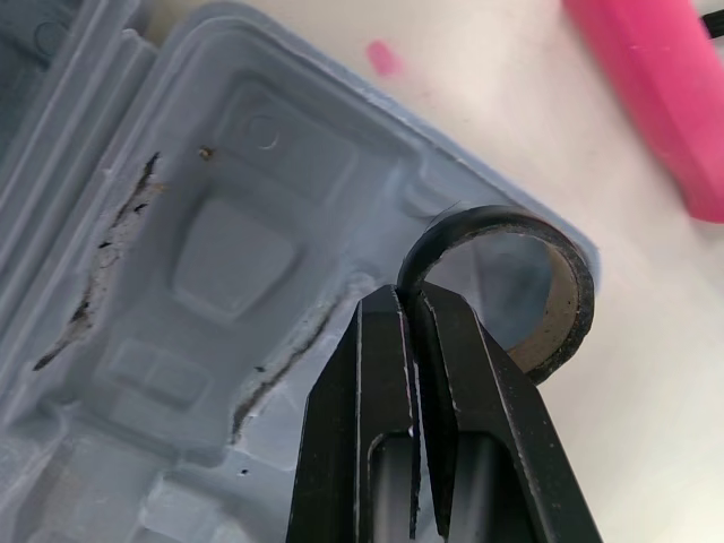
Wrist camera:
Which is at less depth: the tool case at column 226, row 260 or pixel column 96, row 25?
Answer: pixel column 96, row 25
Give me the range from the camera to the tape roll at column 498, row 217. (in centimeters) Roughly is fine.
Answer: around 9 centimeters
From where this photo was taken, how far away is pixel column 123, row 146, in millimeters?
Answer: around 91 millimeters
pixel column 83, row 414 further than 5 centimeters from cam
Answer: yes
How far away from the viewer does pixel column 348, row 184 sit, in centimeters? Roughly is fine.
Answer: around 11 centimeters
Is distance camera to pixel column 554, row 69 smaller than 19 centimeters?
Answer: yes
